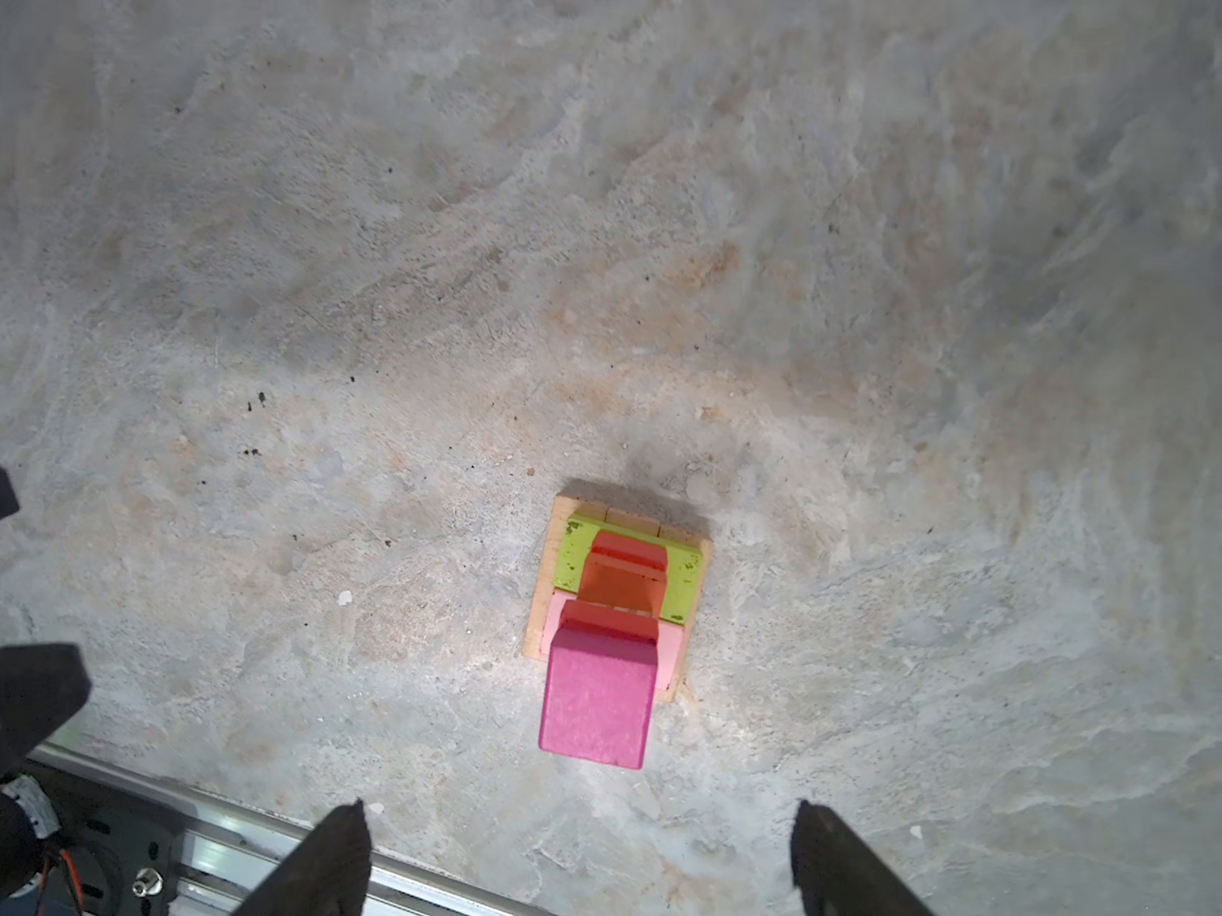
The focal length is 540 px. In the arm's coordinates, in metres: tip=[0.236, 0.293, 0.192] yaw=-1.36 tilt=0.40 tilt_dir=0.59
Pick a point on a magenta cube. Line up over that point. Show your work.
Magenta cube: at (602, 668)
Going straight down, the gripper lands at: (603, 700)
Error right in the image: about 0.000 m
Error up in the image: about 0.008 m
Image right, in the arm's axes = (cos(yaw), sin(yaw)) = (cos(-1.36), sin(-1.36)) = (0.209, -0.978)
Image up, in the arm's axes = (-sin(yaw), cos(yaw)) = (0.978, 0.209)
Move = error right * image right + error up * image up = 0.000 * (0.209, -0.978) + 0.008 * (0.978, 0.209) = (0.008, 0.002) m
Target = tip + move = (0.236, 0.293) + (0.008, 0.002) = (0.244, 0.295) m
Distance to move = sqrt(0.008^2 + 0.002^2) = 0.008 m
Already lined up (within 0.02 m)? 0.008 < 0.02, so yes
